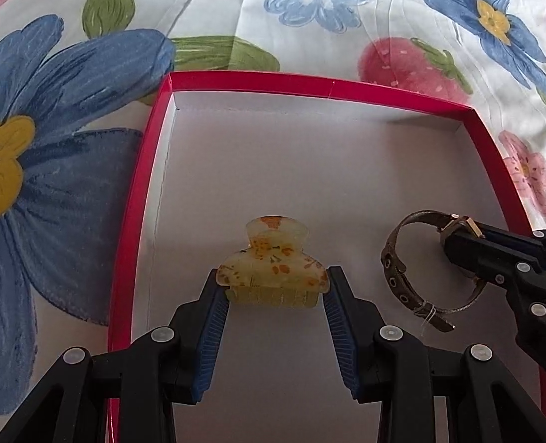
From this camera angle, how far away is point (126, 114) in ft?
0.506

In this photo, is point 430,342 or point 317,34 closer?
point 430,342

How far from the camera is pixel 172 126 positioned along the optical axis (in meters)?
0.164

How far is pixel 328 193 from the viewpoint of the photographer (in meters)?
0.162

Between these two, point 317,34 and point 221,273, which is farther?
point 317,34

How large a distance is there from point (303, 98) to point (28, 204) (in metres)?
0.170

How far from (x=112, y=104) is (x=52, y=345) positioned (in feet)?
0.444

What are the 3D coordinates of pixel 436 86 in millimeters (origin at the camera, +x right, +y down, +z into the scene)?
(139, -112, 217)

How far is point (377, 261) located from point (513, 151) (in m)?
0.188

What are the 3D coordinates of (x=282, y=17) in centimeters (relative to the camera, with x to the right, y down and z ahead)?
(0.8, -18.0, 23.0)

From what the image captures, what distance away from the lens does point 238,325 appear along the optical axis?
5.07 inches

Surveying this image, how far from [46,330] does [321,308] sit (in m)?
0.128

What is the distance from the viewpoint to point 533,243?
115 millimetres

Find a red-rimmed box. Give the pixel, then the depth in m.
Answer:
[321, 86], 0.171 m

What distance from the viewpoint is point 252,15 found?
8.66 inches

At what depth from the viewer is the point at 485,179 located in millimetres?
172

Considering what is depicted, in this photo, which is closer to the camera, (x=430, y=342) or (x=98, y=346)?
(x=98, y=346)

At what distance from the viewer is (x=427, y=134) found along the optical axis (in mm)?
190
